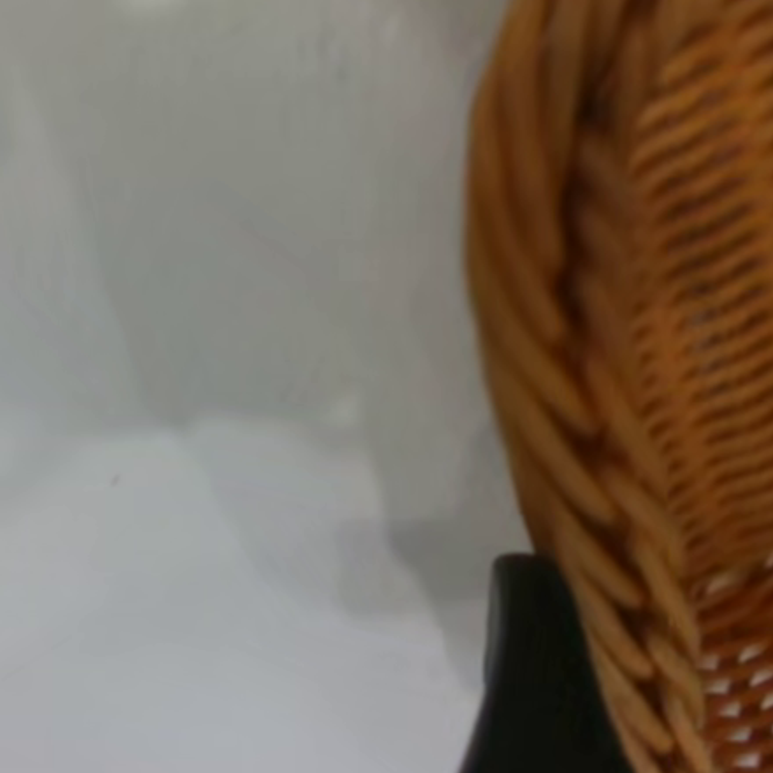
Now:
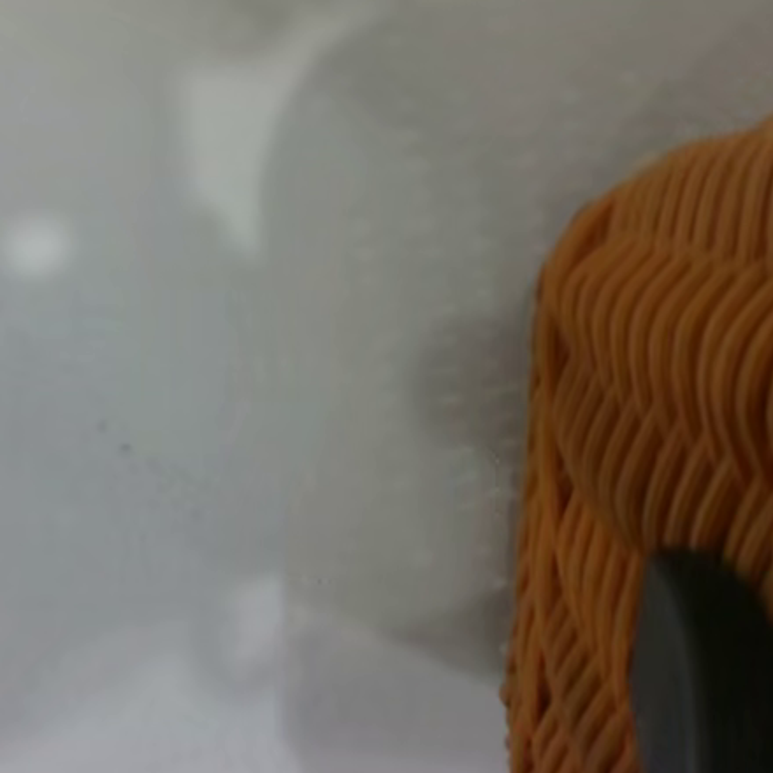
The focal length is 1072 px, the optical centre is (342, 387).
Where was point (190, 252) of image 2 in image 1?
out of view
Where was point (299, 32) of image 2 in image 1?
out of view
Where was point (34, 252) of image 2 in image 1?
out of view
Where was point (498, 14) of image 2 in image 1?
out of view
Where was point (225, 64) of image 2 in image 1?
out of view
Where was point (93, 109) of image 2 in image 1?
out of view
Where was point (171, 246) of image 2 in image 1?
out of view
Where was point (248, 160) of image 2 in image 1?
out of view
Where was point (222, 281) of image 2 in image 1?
out of view
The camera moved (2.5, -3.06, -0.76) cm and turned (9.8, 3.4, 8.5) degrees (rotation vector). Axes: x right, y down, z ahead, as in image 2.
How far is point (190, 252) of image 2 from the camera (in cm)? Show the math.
Match in image 1: out of view, so can't triangulate
Estimated depth ≈ 19.7 cm
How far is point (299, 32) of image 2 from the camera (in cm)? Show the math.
Match in image 1: out of view, so can't triangulate
Estimated depth ≈ 19.5 cm
